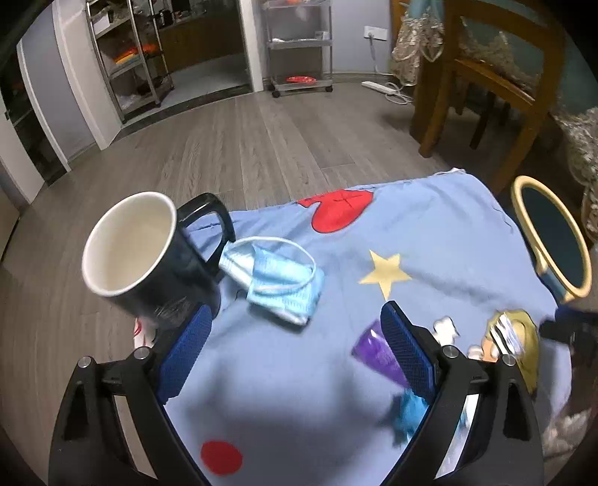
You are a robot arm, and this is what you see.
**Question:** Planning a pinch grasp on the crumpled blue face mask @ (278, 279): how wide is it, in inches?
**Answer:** A gripper closing on the crumpled blue face mask @ (278, 279) needs an opening of about 3 in.

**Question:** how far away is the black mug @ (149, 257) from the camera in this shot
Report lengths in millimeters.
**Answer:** The black mug @ (149, 257) has a depth from the camera of 147 mm.

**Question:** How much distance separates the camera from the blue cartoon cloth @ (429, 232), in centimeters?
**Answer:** The distance from the camera to the blue cartoon cloth @ (429, 232) is 24 cm.

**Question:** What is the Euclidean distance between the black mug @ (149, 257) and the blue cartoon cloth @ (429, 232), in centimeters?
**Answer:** The estimated distance from the blue cartoon cloth @ (429, 232) to the black mug @ (149, 257) is 28 cm.

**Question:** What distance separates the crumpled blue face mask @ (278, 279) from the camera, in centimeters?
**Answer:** In this image, the depth of the crumpled blue face mask @ (278, 279) is roughly 18 cm.

